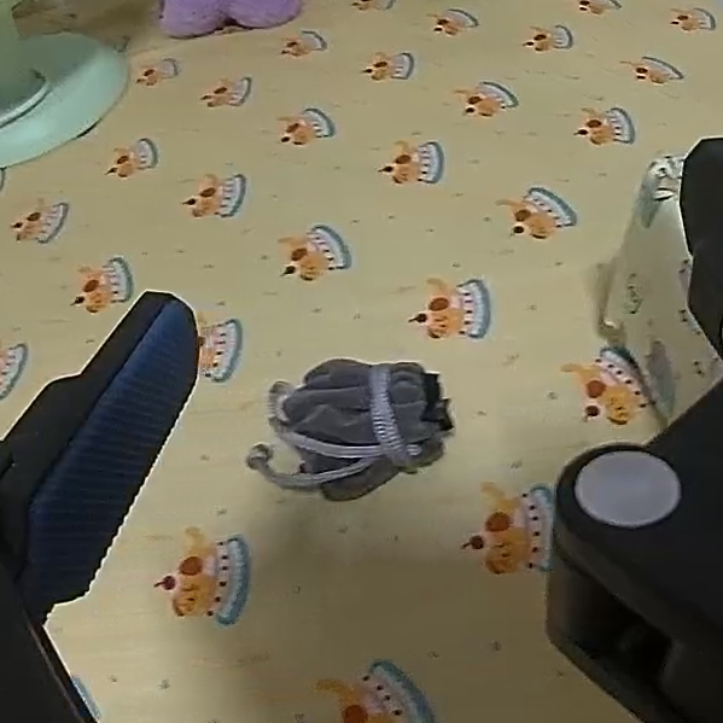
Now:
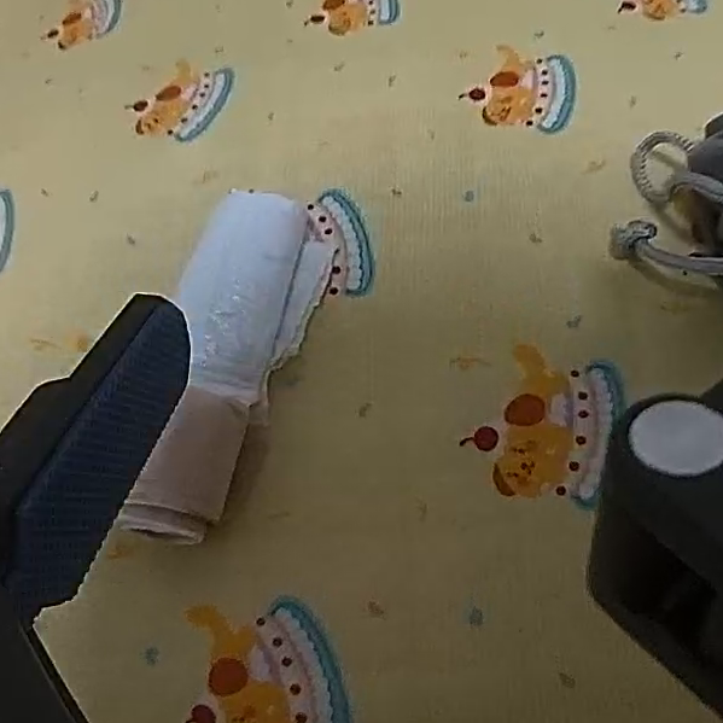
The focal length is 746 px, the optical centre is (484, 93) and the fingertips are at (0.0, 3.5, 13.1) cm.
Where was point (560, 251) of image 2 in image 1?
[218, 466]
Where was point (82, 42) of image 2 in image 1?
out of view
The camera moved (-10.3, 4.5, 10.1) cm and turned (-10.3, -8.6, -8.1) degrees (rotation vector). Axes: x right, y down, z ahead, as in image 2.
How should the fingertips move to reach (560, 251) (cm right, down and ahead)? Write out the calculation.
Same point in image 1: (218, 466)
Lens distortion: too large to triangulate
Depth by eye ≈ 19.5 cm
Right of the camera = (x − centre x) × depth ÷ focal length = (560 − 484) × 19.5 ÷ 746 = 2.0 cm
Down from the camera = (y − centre y) × depth ÷ focal length = (251 − 93) × 19.5 ÷ 746 = 4.1 cm
Offset = (right, down, depth) − fingertips = (2.0, 4.1, 19.5) − (0.0, 3.5, 13.1) = (2.0, 0.6, 6.4) cm
Between the fingers? no
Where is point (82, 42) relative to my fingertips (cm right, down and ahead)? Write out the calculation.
Same point in image 1: out of view, so can't triangulate
Depth by eye ≈ 26.8 cm
Right of the camera ≈ -16.1 cm
Down from the camera ≈ -2.0 cm
Offset = (right, down, depth) − fingertips = (-16.1, -2.0, 26.8) − (0.0, 3.5, 13.1) = (-16.1, -5.5, 13.7) cm
Between the fingers? no
